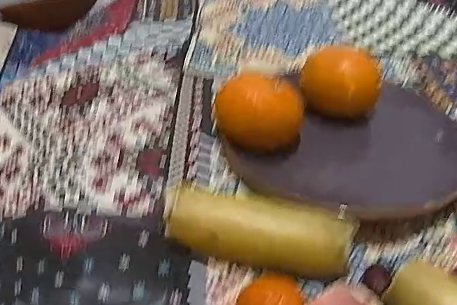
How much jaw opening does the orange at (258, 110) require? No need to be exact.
I'd say 61 millimeters.
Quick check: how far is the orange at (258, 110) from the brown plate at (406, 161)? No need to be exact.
I get 117 millimeters.
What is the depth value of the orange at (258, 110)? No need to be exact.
Roughly 279 millimeters.
